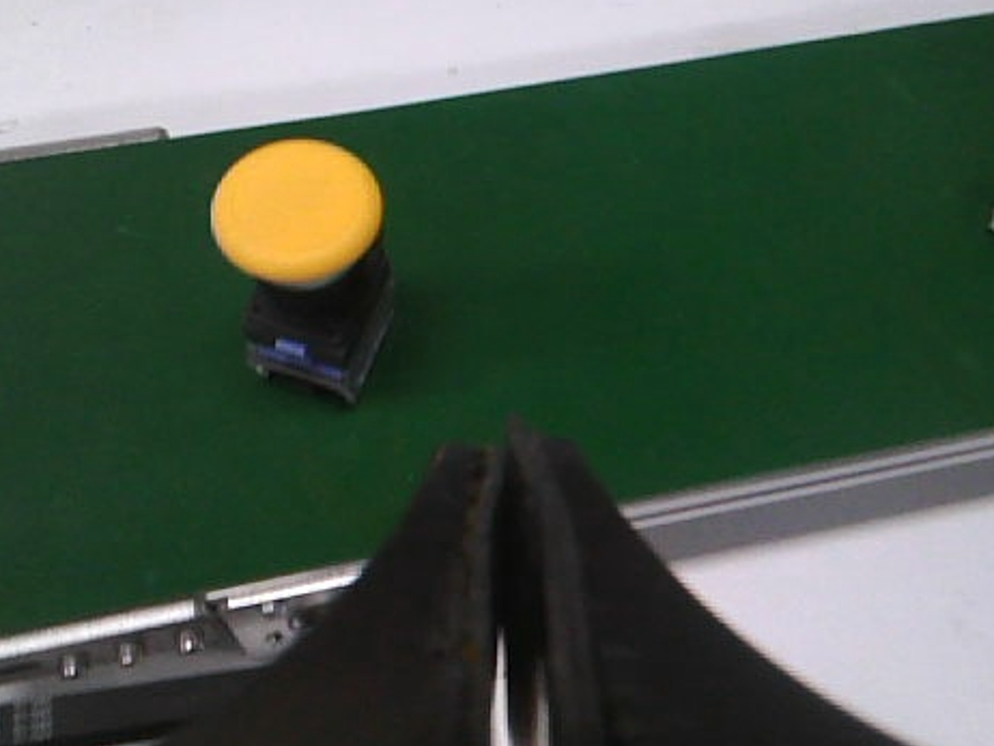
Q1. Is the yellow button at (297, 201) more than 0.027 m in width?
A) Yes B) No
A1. A)

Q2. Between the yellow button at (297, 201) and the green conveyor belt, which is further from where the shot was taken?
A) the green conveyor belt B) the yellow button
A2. A)

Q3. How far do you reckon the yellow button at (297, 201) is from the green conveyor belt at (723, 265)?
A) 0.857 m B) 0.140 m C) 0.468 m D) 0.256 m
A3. B)

